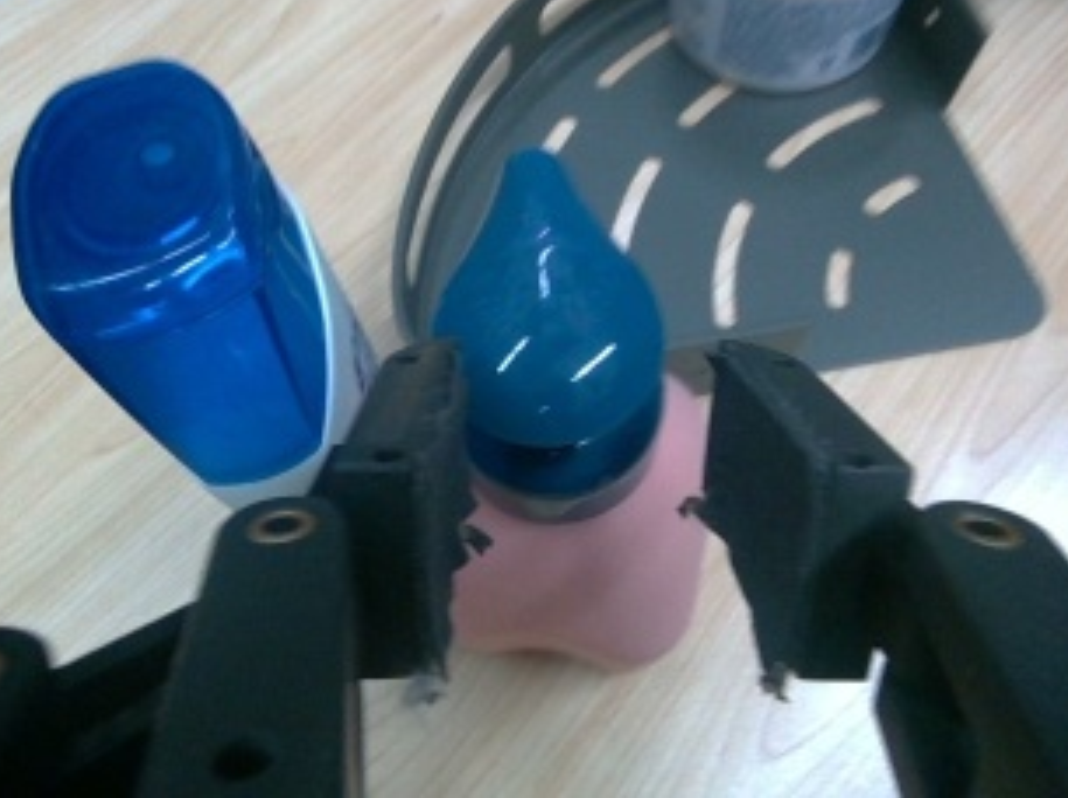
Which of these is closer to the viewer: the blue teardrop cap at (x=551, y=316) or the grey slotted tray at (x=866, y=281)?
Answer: blue teardrop cap
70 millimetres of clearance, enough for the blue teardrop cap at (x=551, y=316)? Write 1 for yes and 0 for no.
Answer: 1
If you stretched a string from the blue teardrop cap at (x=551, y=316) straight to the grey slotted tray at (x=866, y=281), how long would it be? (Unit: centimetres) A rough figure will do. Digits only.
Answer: 22
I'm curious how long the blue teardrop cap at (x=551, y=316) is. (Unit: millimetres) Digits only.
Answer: 49
